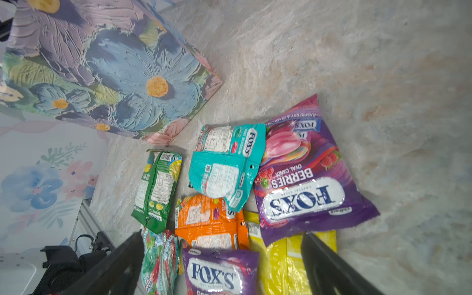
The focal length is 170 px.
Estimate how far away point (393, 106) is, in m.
0.199
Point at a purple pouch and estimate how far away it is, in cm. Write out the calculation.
Pixel: (308, 198)
Edge pixels: (256, 202), (341, 157)
Size in the image = sqrt((341 - 256)^2 + (202 - 157)^2) = 96 px
Physical size ≈ 12.4 cm
Distance from the camera = focal length * physical size / size in the image = 170 * 12.4 / 96 = 22.0 cm
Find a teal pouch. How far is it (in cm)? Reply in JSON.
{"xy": [227, 157], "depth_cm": 26.5}
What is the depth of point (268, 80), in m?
0.300
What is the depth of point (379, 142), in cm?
20.0
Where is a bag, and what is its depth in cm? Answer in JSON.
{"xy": [153, 201], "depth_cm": 36.3}
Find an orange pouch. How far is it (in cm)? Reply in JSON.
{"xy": [210, 226], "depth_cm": 27.2}
